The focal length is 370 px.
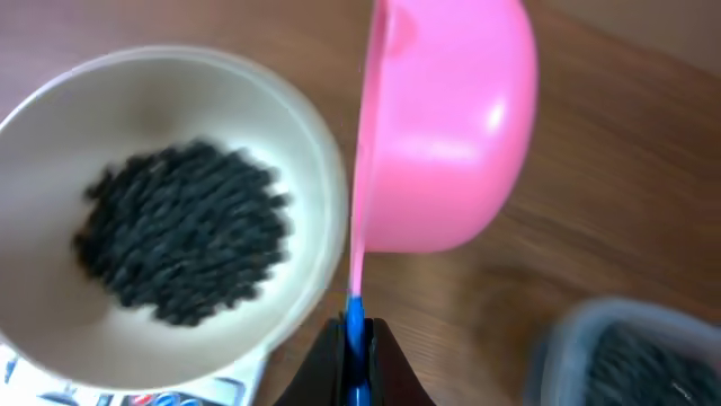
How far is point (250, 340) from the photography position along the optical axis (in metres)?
0.174

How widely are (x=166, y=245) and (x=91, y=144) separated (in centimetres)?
7.1

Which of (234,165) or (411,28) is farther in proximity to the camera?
(234,165)

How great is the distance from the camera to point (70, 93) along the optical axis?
18.3cm

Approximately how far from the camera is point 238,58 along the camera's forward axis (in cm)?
31.1

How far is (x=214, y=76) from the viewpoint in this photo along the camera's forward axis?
0.199 metres

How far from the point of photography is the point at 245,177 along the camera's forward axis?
0.237 metres

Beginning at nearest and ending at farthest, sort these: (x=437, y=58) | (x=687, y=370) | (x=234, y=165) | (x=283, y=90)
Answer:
1. (x=437, y=58)
2. (x=283, y=90)
3. (x=234, y=165)
4. (x=687, y=370)

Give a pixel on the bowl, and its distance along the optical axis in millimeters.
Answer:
(321, 169), 190 millimeters

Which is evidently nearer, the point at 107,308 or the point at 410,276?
the point at 107,308

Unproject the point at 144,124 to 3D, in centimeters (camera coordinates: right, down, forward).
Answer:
(-13.0, -4.8, 22.2)

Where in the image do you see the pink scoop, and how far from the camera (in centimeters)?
(452, 124), 7.2 centimeters

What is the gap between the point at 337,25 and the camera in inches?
13.15

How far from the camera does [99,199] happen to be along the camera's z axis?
8.58 inches

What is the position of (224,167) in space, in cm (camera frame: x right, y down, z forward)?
(-8.6, -2.3, 23.9)

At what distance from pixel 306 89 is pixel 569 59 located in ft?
0.880

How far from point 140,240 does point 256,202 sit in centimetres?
7.1

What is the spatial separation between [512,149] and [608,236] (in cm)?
31.8

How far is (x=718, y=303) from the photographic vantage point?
0.323m
